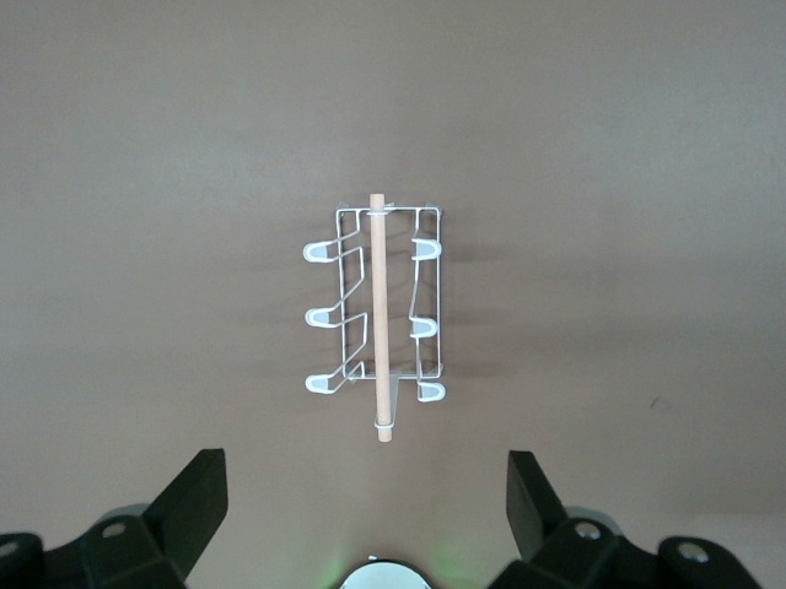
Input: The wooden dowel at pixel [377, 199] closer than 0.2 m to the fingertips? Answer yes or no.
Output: no
